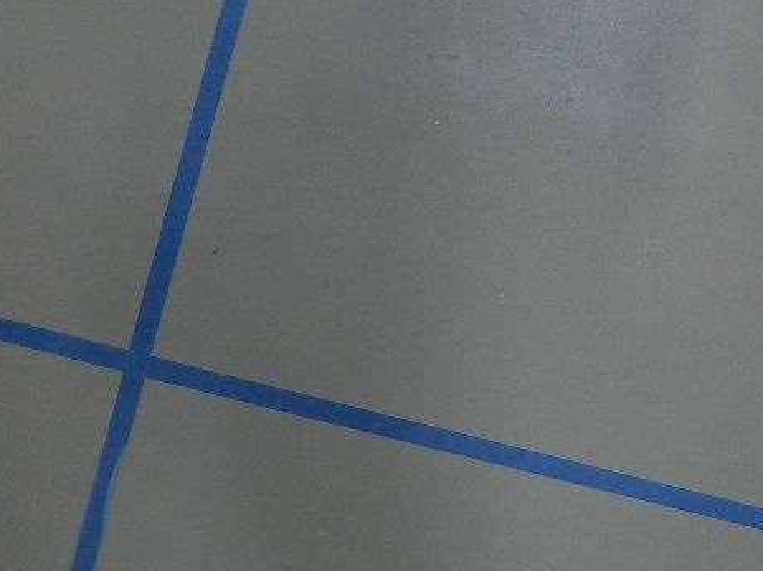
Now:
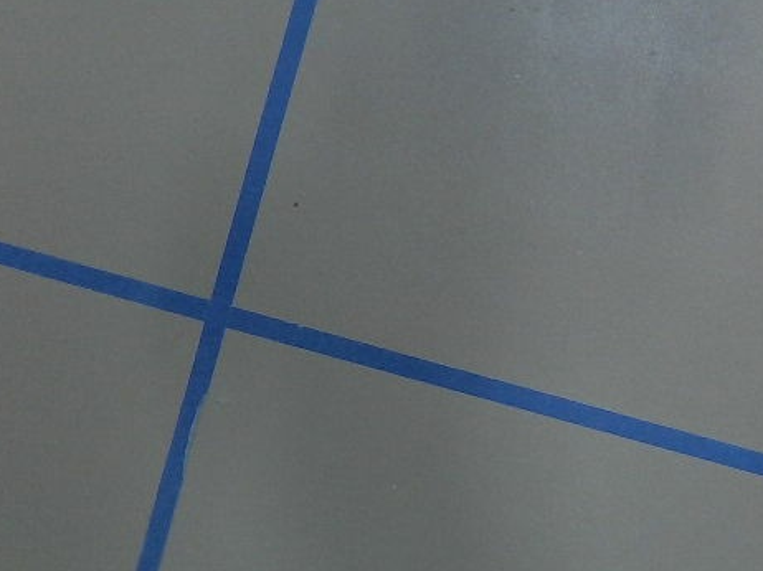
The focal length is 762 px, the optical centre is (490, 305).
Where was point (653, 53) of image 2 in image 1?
[570, 99]
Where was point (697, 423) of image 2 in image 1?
[621, 461]
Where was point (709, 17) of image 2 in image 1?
[624, 63]
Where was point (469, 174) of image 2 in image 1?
[391, 219]
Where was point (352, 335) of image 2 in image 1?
[276, 383]
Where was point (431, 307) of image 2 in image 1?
[355, 353]
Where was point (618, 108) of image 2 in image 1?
[537, 153]
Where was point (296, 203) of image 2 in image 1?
[216, 251]
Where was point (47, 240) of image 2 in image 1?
out of view
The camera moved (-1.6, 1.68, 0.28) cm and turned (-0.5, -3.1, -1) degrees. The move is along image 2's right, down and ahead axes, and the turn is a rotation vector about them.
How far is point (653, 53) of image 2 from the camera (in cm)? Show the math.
Same point in image 1: (570, 99)
Lens distortion: small
Without the rotation = (570, 99) rotated by (0.5, 3.1, 1) degrees = (616, 92)
Parallax in y = 92 - 53 = 39 px
Pixels from centre = 92 - 305 = -213 px
Depth = (focal length * move down - pixels from centre * move ahead) / parallax = (762 * 1.68 - (-213) * 0.28) / 39 = (1280.16 - (-59.64)) / 39 = 1339.8 / 39 = 34.4 cm
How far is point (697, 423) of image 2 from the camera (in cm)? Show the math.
Same point in image 1: (621, 461)
Lens distortion: small
Without the rotation = (621, 461) rotated by (0.5, 3.1, 1) degrees = (661, 458)
Parallax in x = 661 - 697 = -36 px
Pixels from centre = 661 - 490 = 171 px
Depth = (focal length * move right - pixels from centre * move ahead) / parallax = (762 * (-1.6) - 171 * 0.28) / (-36) = (-1219.2 - 47.88) / (-36) = -1267.08 / (-36) = 35.2 cm
